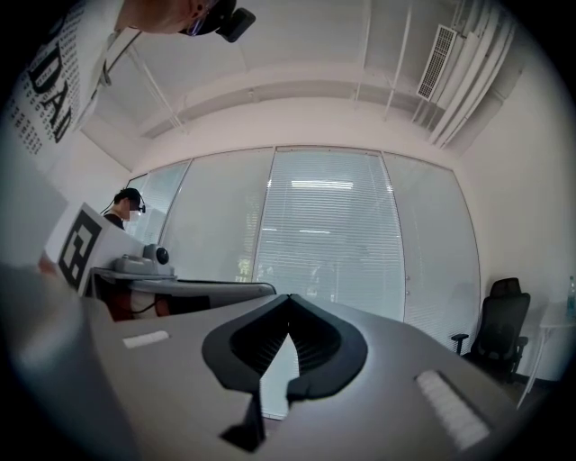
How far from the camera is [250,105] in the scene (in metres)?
1.631

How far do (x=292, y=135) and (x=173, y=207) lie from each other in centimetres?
149.3

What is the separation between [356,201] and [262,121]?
149.5 cm

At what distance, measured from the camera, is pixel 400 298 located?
753 mm

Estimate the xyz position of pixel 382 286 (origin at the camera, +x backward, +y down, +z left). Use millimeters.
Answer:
(-801, 415, -650)

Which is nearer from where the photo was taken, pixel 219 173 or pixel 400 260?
pixel 400 260

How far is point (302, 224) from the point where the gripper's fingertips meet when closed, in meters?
0.895

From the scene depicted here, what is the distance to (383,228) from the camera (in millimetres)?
925

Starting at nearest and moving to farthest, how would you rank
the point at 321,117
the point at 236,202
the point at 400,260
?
the point at 400,260, the point at 236,202, the point at 321,117

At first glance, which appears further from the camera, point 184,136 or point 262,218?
point 184,136

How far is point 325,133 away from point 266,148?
64.5 centimetres

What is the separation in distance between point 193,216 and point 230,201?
402 millimetres

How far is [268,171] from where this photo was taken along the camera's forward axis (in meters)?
1.173

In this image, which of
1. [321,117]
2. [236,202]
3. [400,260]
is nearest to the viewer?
[400,260]

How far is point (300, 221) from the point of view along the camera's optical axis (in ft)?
3.283

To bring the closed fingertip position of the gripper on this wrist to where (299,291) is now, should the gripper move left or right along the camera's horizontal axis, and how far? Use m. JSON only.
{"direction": "right", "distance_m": 0.075}

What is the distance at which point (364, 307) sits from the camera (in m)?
0.769

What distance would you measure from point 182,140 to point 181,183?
1.023 meters

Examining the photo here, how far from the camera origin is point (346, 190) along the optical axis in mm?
1048

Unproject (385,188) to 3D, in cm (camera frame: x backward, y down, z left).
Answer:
(-102.0, -33.9, -84.3)

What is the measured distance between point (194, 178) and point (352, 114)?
2.055 meters

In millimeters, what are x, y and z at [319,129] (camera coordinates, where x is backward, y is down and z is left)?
(-1298, -1086, -332)

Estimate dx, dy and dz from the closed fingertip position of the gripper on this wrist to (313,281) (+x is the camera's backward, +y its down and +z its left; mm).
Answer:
(-758, 307, -171)

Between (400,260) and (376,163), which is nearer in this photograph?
(400,260)

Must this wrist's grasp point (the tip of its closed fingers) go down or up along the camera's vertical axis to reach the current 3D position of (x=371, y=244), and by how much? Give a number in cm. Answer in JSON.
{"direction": "down", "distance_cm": 7.1}

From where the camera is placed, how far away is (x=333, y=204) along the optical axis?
3.343 ft

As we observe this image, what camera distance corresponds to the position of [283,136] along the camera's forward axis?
4.283 feet
